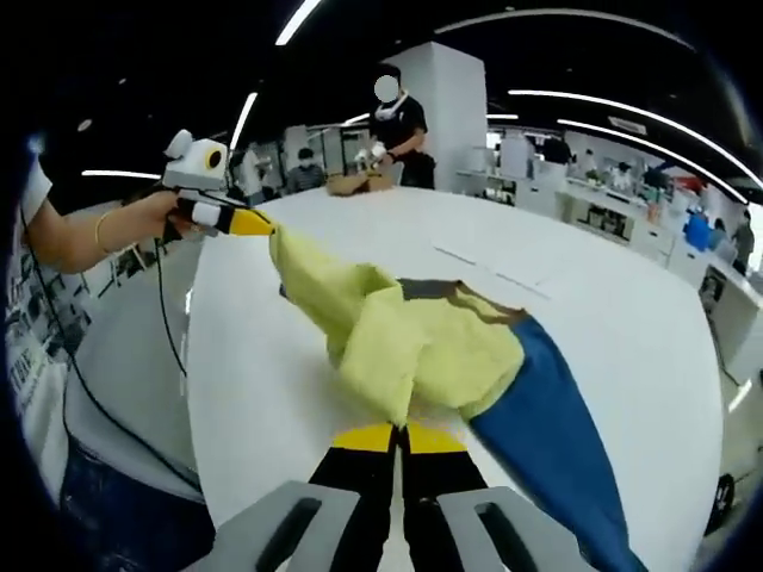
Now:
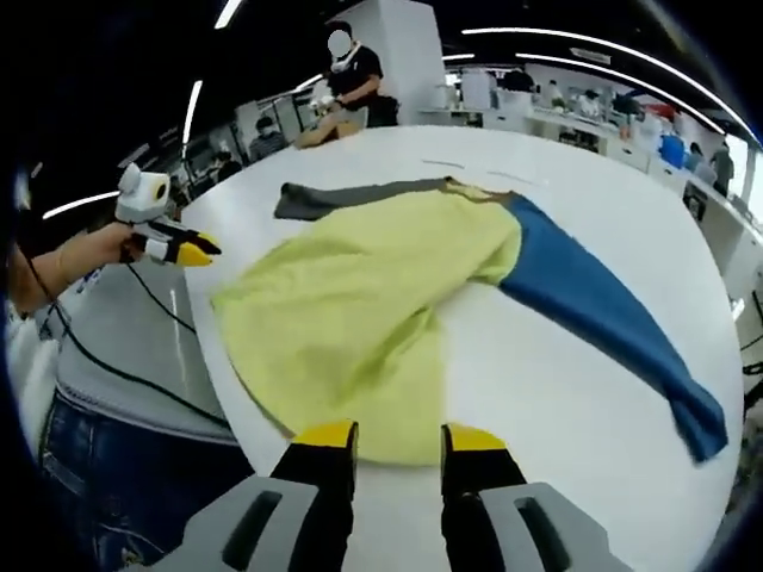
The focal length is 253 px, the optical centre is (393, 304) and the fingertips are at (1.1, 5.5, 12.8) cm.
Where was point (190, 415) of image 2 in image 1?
[166, 472]
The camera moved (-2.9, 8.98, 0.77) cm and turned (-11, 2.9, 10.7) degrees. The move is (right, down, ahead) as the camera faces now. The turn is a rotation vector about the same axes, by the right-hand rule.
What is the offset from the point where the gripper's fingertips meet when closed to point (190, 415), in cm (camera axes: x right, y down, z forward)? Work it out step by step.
Same point in image 1: (166, 472)
Lens distortion: too large to triangulate
Depth by eye: about 15.0 cm
Right of the camera: about -17.6 cm
Down from the camera: about 9.6 cm
Offset = (right, down, depth) - fingertips = (-17.6, 9.6, 15.0) - (1.1, 5.5, 12.8) = (-18.7, 4.1, 2.2) cm
If I closed now, would that point be between the fingertips? no
